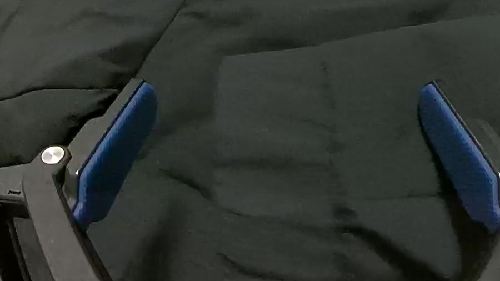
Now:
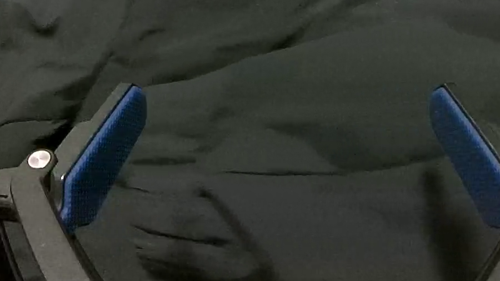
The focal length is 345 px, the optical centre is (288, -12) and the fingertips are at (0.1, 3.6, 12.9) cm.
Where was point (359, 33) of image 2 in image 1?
out of view
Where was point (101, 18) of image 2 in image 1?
out of view
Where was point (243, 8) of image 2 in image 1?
out of view
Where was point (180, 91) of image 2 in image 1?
[278, 62]
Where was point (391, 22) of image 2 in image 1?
out of view
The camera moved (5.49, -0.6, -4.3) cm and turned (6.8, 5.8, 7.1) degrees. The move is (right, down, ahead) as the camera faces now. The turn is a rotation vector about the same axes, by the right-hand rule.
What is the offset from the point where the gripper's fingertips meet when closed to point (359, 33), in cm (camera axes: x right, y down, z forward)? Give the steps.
In image 1: out of view, so can't triangulate
Estimated depth ~ 18.5 cm
Right of the camera = (x - centre x) * depth / focal length = (359 - 288) * 18.5 / 345 = 3.8 cm
Down from the camera = (y - centre y) * depth / focal length = (33 - (-12)) * 18.5 / 345 = 2.4 cm
Offset = (right, down, depth) - fingertips = (3.8, 2.4, 18.5) - (0.1, 3.6, 12.9) = (3.7, -1.2, 5.6) cm
Between the fingers? no
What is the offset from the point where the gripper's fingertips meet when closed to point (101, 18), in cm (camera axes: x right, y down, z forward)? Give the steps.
In image 1: out of view, so can't triangulate
Estimated depth ~ 24.4 cm
Right of the camera ~ -14.8 cm
Down from the camera ~ 2.4 cm
Offset = (right, down, depth) - fingertips = (-14.8, 2.4, 24.4) - (0.1, 3.6, 12.9) = (-14.9, -1.2, 11.5) cm
Between the fingers? no
